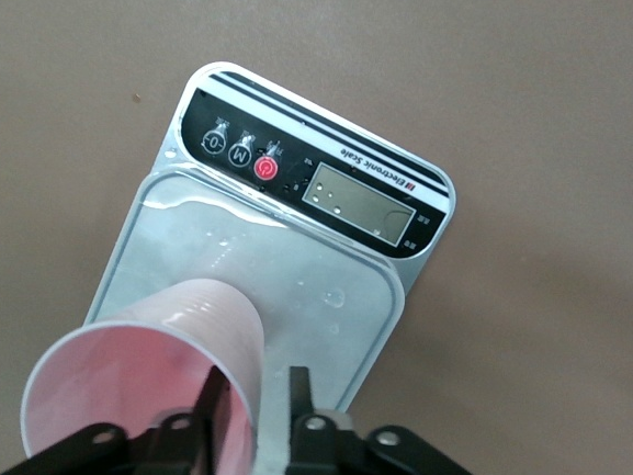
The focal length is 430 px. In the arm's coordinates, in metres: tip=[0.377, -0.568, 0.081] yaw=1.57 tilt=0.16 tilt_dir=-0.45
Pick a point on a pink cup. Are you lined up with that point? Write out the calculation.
Pink cup: pixel (151, 370)
Where the gripper would land: (258, 392)
Error right in the image: about -0.058 m
Error up in the image: about -0.014 m (measured parallel to the ground, though from here the point appears above the landing spot)
Image right, in the arm's axes = (cos(yaw), sin(yaw)) = (cos(1.57), sin(1.57)) = (0.001, 1.000)
Image up, in the arm's axes = (-sin(yaw), cos(yaw)) = (-1.000, 0.001)
Move = error right * image right + error up * image up = -0.058 * (0.001, 1.000) + (-0.014) * (-1.000, 0.001) = (0.014, -0.058) m
Goal = tip + move = (0.377, -0.568) + (0.014, -0.058) = (0.391, -0.626) m
Distance to move = sqrt(0.014^2 + (-0.058)^2) = 0.060 m
Lined up (within 0.02 m)? 0.060 >= 0.02, so no
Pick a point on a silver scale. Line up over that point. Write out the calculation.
Silver scale: pixel (293, 283)
Where the gripper would land: (258, 392)
Error right in the image: about 0.011 m
Error up in the image: about 0.025 m
Image right, in the arm's axes = (cos(yaw), sin(yaw)) = (cos(1.57), sin(1.57)) = (0.001, 1.000)
Image up, in the arm's axes = (-sin(yaw), cos(yaw)) = (-1.000, 0.001)
Move = error right * image right + error up * image up = 0.011 * (0.001, 1.000) + 0.025 * (-1.000, 0.001) = (-0.025, 0.011) m
Goal = tip + move = (0.377, -0.568) + (-0.025, 0.011) = (0.352, -0.557) m
Distance to move = sqrt((-0.025)^2 + 0.011^2) = 0.027 m
Lined up already (within 0.02 m)? 0.027 >= 0.02, so no
